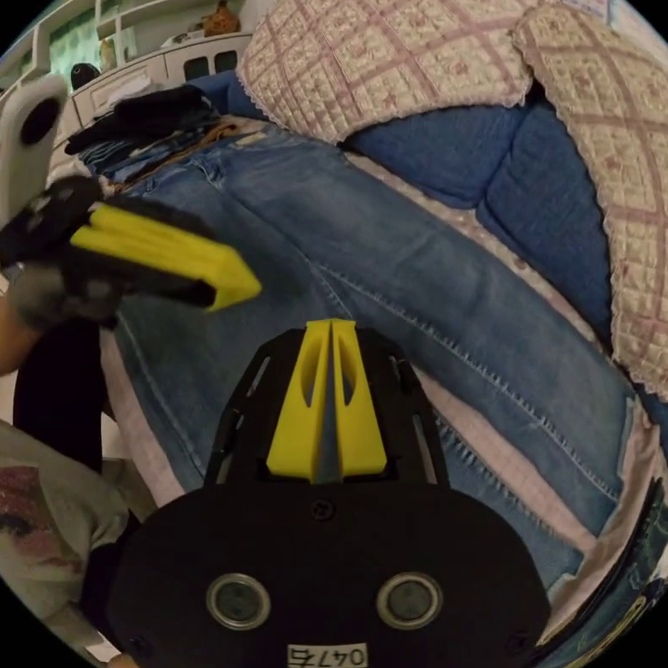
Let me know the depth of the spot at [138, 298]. ~11.0 inches
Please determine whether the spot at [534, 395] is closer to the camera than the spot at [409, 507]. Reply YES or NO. NO
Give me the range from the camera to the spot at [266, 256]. ~12.2 inches
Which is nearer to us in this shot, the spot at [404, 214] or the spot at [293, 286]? the spot at [293, 286]
